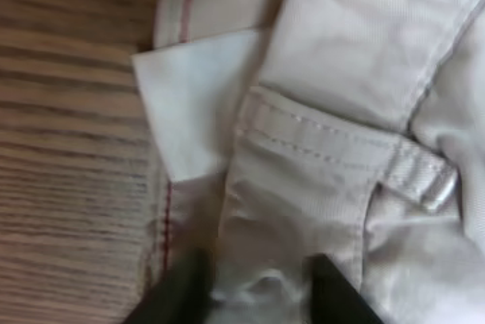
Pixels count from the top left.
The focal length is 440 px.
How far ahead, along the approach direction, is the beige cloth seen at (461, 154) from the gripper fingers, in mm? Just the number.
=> 29
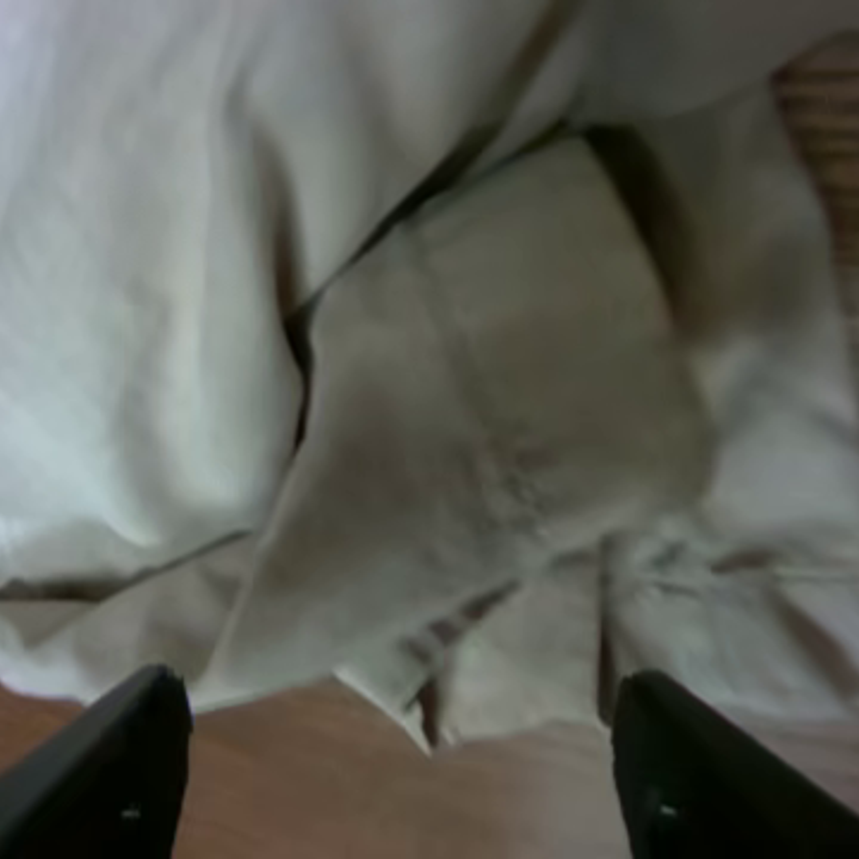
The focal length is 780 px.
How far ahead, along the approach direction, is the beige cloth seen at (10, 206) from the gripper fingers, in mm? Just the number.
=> 79
